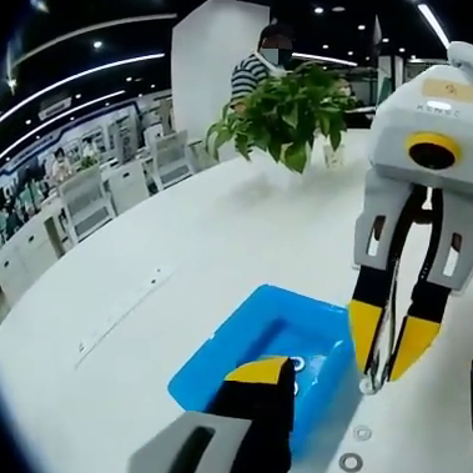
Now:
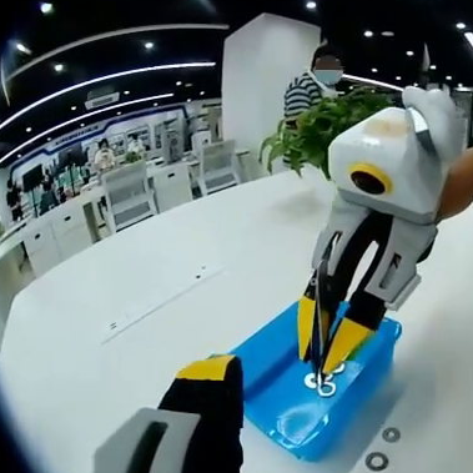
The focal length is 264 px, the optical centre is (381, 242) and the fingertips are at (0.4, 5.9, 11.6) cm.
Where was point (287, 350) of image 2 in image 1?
[252, 342]
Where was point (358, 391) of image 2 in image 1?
[326, 387]
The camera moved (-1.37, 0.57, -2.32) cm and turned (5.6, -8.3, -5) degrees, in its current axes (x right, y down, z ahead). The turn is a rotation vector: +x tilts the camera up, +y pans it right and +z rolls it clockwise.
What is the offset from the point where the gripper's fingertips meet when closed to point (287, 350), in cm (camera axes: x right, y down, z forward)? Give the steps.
Same point in image 1: (252, 342)
Lens distortion: too large to triangulate
Estimated depth ≈ 27.1 cm
Right of the camera ≈ -10.7 cm
Down from the camera ≈ 12.4 cm
Offset = (right, down, depth) − fingertips = (-10.7, 12.4, 27.1) − (0.4, 5.9, 11.6) = (-11.1, 6.5, 15.5) cm
Would closing now pinch that exact spot? no
